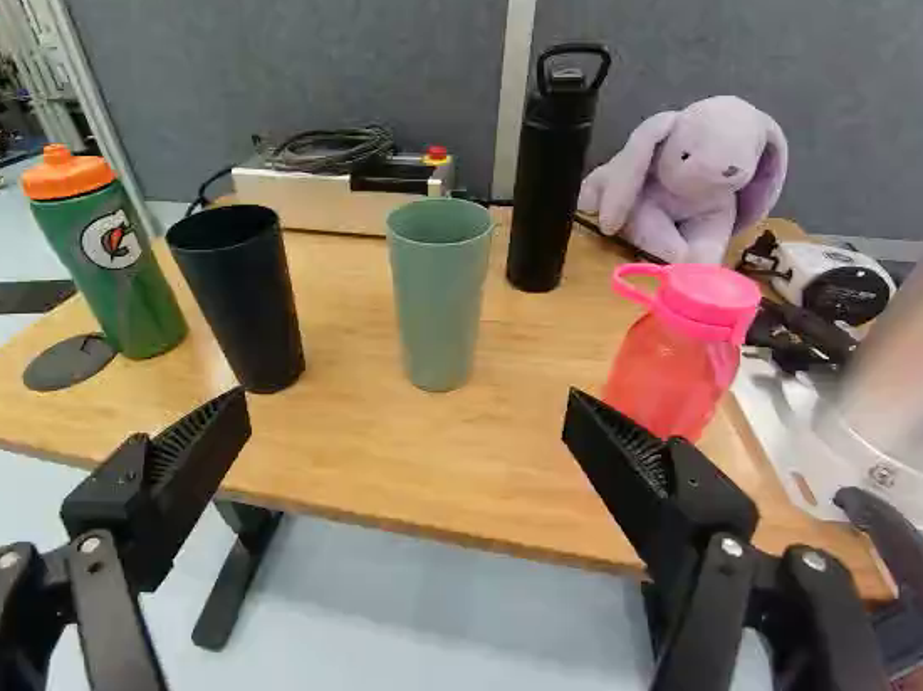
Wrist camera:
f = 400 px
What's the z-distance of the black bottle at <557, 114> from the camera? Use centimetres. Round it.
Approximately 38 centimetres.

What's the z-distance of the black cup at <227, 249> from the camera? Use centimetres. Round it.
Approximately 28 centimetres.

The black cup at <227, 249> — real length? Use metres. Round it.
Approximately 0.17 metres.

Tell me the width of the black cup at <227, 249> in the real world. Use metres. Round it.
Approximately 0.07 metres.

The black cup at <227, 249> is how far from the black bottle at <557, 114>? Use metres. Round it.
Approximately 0.32 metres.

